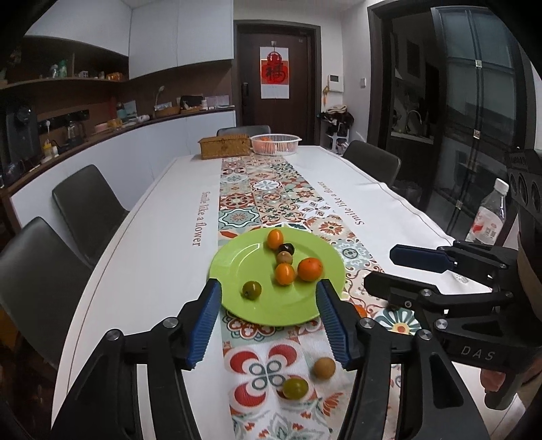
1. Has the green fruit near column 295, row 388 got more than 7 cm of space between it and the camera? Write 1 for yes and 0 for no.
1
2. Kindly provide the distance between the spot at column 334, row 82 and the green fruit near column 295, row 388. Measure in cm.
262.2 cm
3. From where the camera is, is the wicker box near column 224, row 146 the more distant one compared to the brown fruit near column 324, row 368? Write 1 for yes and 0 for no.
1
